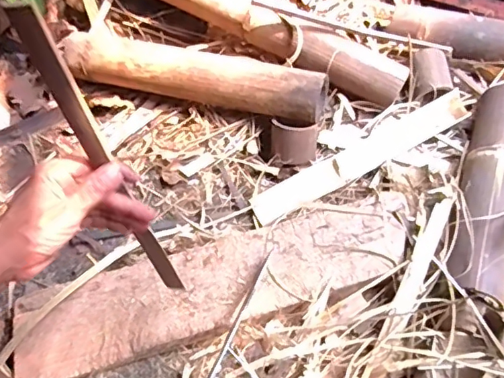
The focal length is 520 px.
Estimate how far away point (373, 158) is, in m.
0.81
